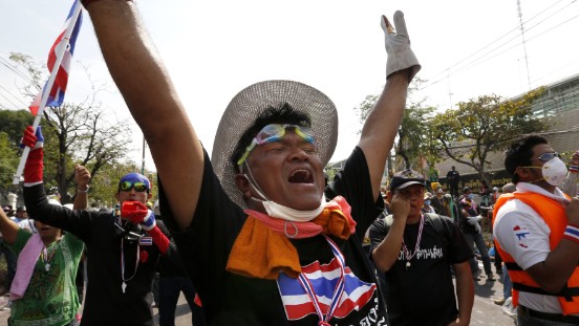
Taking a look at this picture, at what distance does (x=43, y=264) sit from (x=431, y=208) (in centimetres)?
782

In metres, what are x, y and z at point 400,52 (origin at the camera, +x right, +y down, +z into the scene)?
(0.59, -0.59, 2.04)

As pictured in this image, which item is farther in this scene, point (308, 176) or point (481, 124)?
point (481, 124)

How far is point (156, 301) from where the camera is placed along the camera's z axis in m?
6.82

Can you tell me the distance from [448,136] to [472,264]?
73.1 ft

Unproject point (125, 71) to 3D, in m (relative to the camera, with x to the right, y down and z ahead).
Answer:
(-0.47, -0.26, 1.10)

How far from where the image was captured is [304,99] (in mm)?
1912

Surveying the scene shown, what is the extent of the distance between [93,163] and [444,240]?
27.5 metres

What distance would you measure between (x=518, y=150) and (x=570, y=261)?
0.98 metres

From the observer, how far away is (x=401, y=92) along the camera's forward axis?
2.01 meters

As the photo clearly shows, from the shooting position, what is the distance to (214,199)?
1.28 m

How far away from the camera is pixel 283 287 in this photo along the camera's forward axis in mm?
1298

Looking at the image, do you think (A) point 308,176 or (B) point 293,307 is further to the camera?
(A) point 308,176

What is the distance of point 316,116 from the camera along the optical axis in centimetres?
197

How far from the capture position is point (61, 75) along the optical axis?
2.82 metres

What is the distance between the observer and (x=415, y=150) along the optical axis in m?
28.5

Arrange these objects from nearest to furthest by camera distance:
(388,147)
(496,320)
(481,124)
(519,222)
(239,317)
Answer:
1. (239,317)
2. (388,147)
3. (519,222)
4. (496,320)
5. (481,124)

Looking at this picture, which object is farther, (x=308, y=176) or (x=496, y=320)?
(x=496, y=320)

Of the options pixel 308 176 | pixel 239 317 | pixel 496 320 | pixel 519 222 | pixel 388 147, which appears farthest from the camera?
pixel 496 320

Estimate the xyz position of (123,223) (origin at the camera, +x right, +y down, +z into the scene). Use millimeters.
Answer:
(-1438, 528, 3306)

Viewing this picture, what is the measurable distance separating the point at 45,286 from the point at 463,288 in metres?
3.54

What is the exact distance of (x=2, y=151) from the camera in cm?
3213

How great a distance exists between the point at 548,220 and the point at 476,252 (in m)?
10.3
